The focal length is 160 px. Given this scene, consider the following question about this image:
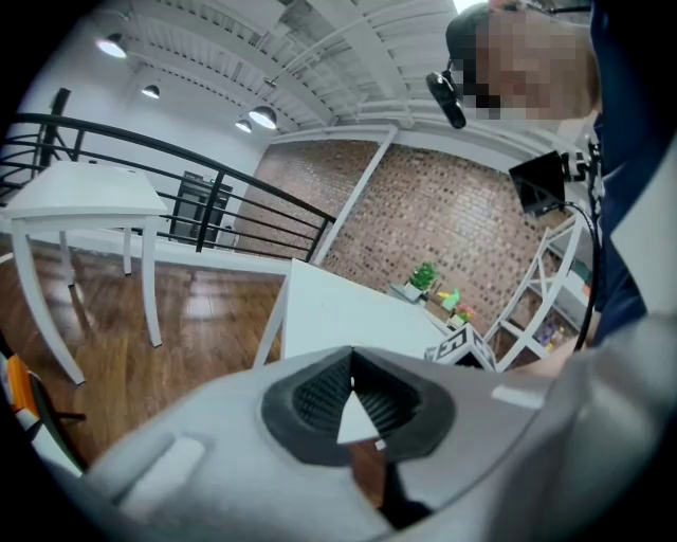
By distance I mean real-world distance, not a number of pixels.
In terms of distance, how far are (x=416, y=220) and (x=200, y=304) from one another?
2160 millimetres

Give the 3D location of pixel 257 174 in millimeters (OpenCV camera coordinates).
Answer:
(-3003, -3195, 4746)

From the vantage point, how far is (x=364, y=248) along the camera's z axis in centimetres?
199.1

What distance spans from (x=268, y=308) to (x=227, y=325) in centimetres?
43.0

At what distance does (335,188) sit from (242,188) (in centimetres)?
462.6

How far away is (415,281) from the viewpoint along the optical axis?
39.71 inches

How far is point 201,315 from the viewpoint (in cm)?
87.8

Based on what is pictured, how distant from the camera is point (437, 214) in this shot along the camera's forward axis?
151.8 centimetres

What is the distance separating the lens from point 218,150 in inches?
141.66

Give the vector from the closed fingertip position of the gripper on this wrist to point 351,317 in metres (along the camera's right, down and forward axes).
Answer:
(0.017, 0.101, 0.353)

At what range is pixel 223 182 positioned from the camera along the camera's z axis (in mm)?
4265

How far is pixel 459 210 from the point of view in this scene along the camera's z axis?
1383mm

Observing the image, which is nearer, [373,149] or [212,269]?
[212,269]

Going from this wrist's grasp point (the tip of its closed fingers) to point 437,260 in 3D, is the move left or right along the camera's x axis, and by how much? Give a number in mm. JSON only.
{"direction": "right", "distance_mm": 941}

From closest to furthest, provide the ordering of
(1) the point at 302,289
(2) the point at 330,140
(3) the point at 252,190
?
1. (1) the point at 302,289
2. (2) the point at 330,140
3. (3) the point at 252,190

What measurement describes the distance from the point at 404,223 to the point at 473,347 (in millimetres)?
1768

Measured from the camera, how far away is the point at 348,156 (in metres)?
2.359

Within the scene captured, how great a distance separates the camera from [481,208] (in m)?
1.247

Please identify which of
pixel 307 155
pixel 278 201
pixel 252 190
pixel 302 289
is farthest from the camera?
pixel 252 190

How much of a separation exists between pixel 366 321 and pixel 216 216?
21.464 feet

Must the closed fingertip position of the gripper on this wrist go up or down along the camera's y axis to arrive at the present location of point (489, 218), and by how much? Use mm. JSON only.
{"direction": "up", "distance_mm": 510}

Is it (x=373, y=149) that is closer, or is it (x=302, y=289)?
(x=302, y=289)

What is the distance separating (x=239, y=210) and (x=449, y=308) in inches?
261.88

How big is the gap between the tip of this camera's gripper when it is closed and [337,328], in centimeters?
28.8

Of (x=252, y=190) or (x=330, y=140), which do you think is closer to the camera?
(x=330, y=140)

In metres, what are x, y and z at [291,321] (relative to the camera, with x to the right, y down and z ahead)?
(-0.110, 0.118, 0.317)

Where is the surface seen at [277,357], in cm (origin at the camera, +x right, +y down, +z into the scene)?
(-45.8, 64.2, 97.6)
